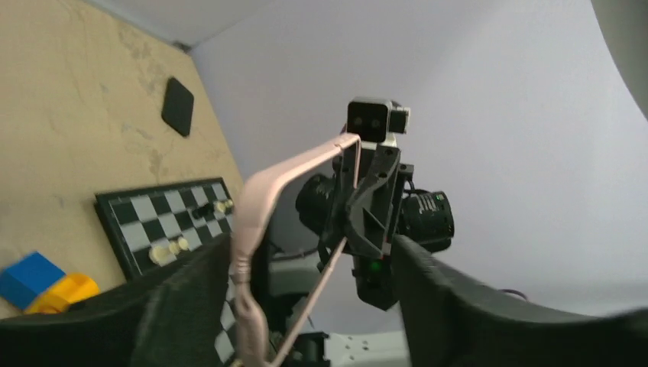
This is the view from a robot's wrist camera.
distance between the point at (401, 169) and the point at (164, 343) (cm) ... 25
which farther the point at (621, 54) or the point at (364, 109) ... point at (621, 54)
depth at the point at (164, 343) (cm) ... 9
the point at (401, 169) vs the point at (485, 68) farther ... point at (485, 68)
